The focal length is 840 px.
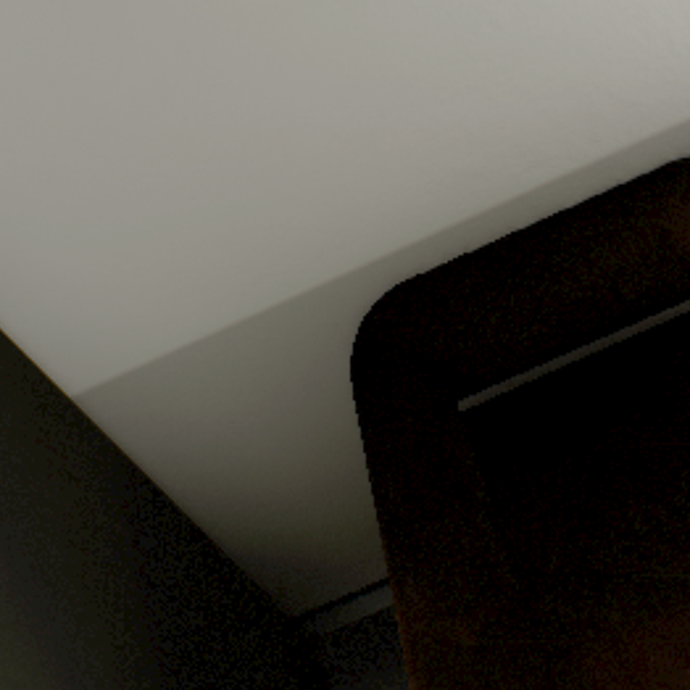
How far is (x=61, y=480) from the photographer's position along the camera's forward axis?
142 centimetres

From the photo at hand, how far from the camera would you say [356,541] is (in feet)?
6.80

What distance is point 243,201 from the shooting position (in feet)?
4.74

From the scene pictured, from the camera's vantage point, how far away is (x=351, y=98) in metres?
1.34

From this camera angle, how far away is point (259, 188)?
56.3 inches

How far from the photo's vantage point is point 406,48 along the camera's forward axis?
130 cm

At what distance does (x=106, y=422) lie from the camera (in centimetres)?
172

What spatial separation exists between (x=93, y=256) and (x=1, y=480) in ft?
1.31

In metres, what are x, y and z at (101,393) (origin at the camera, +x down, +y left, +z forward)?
(0.08, 0.45, 1.68)

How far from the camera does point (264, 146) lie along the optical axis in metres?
1.38

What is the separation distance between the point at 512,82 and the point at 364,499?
3.38 ft

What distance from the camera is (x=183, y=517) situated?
1754 millimetres

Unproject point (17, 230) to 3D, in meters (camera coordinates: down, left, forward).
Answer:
(-0.19, 0.52, 1.43)

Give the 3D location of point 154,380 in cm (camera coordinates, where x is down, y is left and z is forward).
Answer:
(6, 35, 167)

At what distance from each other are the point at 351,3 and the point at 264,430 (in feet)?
2.94

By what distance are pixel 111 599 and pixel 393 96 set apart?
92 cm
